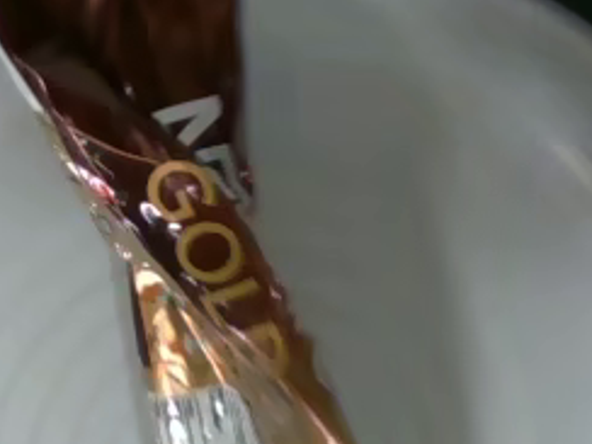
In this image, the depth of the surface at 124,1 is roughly 10.1 centimeters.
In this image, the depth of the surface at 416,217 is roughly 14.1 centimeters.
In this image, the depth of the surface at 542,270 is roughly 14.3 centimeters.
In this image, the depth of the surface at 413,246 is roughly 14.3 centimeters.
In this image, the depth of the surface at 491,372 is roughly 14.8 centimeters.
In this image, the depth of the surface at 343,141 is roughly 13.6 centimeters.
